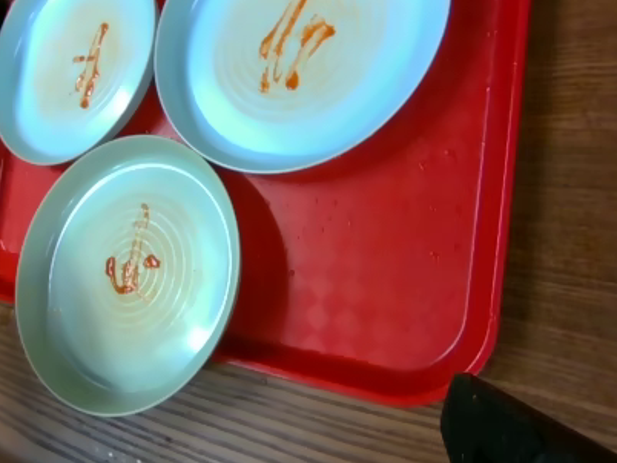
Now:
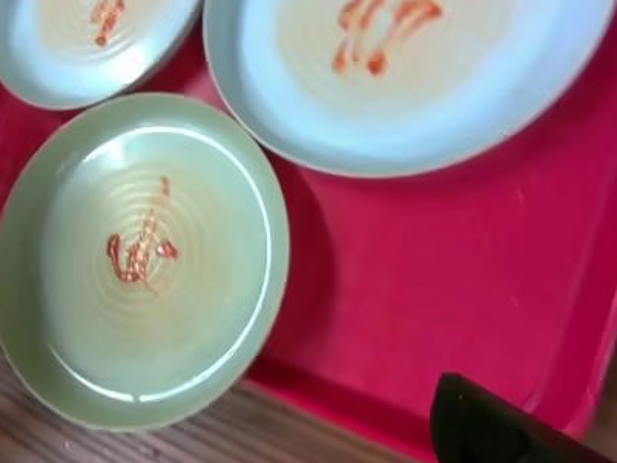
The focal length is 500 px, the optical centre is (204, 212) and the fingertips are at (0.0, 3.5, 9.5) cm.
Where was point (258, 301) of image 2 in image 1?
[225, 291]
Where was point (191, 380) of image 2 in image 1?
[180, 366]
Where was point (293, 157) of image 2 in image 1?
[239, 167]
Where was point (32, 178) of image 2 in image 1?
[41, 223]
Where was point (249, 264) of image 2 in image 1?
[216, 262]
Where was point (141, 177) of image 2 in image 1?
[127, 207]
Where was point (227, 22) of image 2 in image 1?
[176, 71]
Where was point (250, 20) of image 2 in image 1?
[194, 66]
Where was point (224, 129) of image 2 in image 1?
[184, 156]
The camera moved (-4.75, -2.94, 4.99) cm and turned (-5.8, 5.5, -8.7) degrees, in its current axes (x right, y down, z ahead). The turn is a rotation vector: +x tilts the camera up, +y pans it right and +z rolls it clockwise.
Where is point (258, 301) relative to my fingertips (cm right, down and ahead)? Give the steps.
Match in image 1: (225, 291)
Lens distortion: small
Without the rotation = (225, 291) rotated by (5.8, -5.5, 8.7) degrees = (169, 239)
Disparity in x = 169 - 258 = -89 px
Pixels from centre = 169 - 204 = -35 px
Depth = (focal length * move right - pixels from centre * move ahead) / disparity = (500 * (-4.75) - (-35) * 4.99) / (-89) = (-2375 - (-174.65)) / (-89) = -2200.35 / (-89) = 24.7 cm
Right of the camera = (x - centre x) * depth / focal length = (258 - 204) * 24.7 / 500 = 2.7 cm
Down from the camera = (y - centre y) * depth / focal length = (301 - 212) * 24.7 / 500 = 4.4 cm
From the fingertips = (right, down, depth) - fingertips = (2.7, 4.4, 24.7) - (0.0, 3.5, 9.5) = (2.7, 0.9, 15.2) cm
Is that point where the fingertips would close? no
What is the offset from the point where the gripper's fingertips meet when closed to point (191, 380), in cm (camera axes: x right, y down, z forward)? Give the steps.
Match in image 1: (180, 366)
Lens distortion: small
Without the rotation = (180, 366) rotated by (5.8, -5.5, 8.7) degrees = (114, 305)
Disparity in x = 114 - 191 = -77 px
Pixels from centre = 114 - 204 = -90 px
Depth = (focal length * move right - pixels from centre * move ahead) / disparity = (500 * (-4.75) - (-90) * 4.99) / (-77) = (-2375 - (-449.1)) / (-77) = -1925.9 / (-77) = 25.0 cm
Right of the camera = (x - centre x) * depth / focal length = (191 - 204) * 25.0 / 500 = -0.7 cm
Down from the camera = (y - centre y) * depth / focal length = (380 - 212) * 25.0 / 500 = 8.4 cm
From the fingertips = (right, down, depth) - fingertips = (-0.7, 8.4, 25.0) - (0.0, 3.5, 9.5) = (-0.7, 4.9, 15.5) cm
Is that point where the fingertips would close? no
